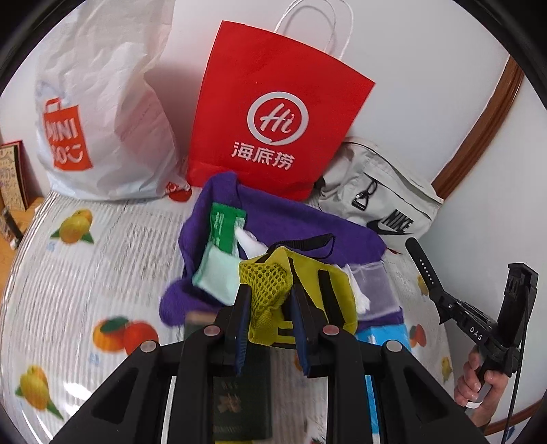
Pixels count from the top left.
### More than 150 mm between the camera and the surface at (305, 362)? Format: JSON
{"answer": false}

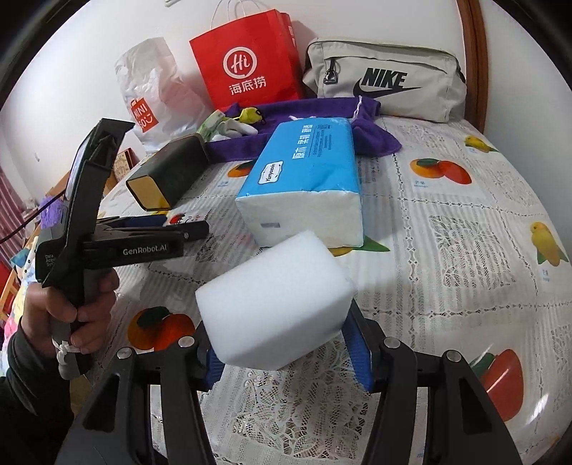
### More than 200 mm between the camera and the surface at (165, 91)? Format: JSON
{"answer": true}

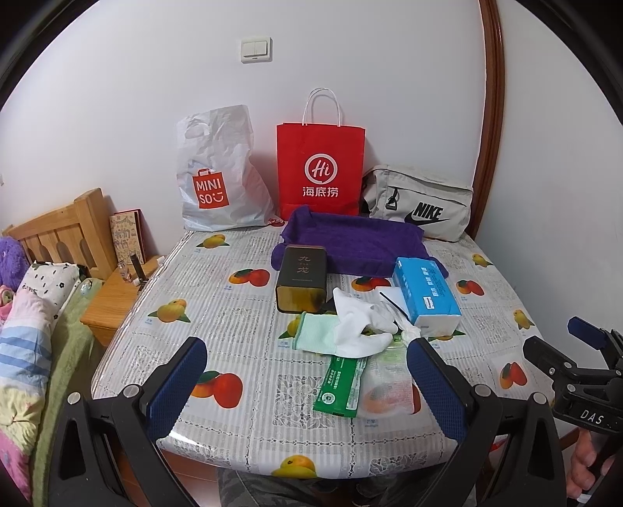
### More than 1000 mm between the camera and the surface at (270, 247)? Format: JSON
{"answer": false}

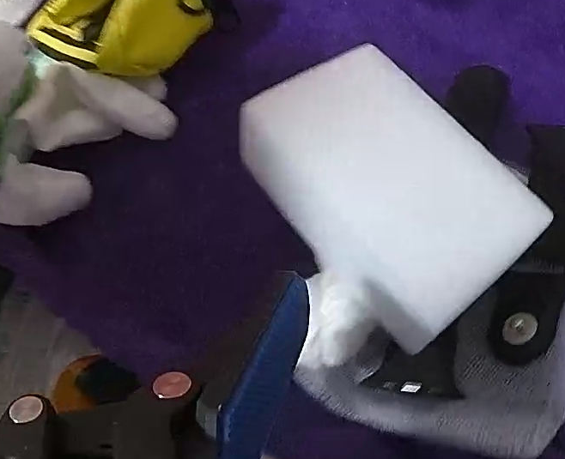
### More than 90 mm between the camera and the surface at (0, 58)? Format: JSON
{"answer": true}

